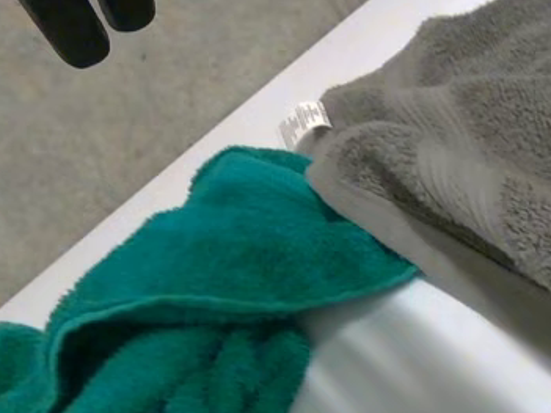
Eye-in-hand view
Prompt: Estimate how far the spot at (x=278, y=388) lies from the green towel near (x=153, y=374) in the physical scene. Reply in plain English.
Response: The segment joining the green towel near (x=153, y=374) and the spot at (x=278, y=388) has a length of 5.3 cm.

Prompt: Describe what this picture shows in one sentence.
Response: A crumpled teal-green towel and a grey towel with a white tag lie on a white surface above a grey-brown floor, with two black gripper fingertips at the top left.

Prompt: Is it the spot at (x=295, y=410) or the spot at (x=236, y=88) that's farther from the camera? Reply in plain English.
Response: Comparing the spot at (x=295, y=410) with the spot at (x=236, y=88), the object at greater depth is the spot at (x=236, y=88).

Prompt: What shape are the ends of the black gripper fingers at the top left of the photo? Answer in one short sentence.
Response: The ends of the gripper fingers are rounded.

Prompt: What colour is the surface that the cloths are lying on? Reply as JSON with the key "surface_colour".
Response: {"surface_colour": "white"}

Prompt: The green towel near (x=153, y=374) vs the spot at (x=181, y=71): is the first one farther from the camera?
Response: No

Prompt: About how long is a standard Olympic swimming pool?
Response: 50 metres

